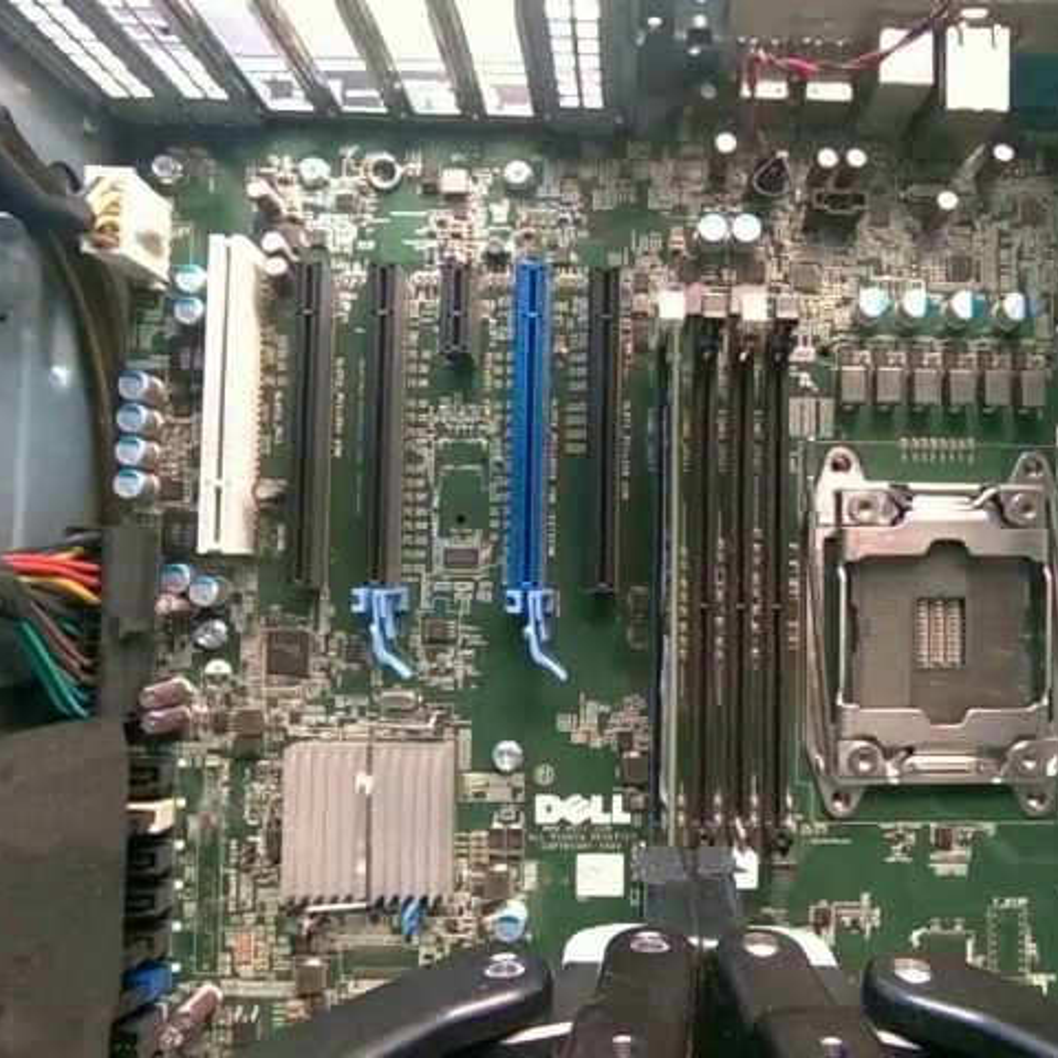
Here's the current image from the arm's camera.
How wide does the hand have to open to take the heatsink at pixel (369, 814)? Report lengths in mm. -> Just about 44 mm.
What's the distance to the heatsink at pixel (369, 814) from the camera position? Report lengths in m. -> Somewhere near 0.233 m.
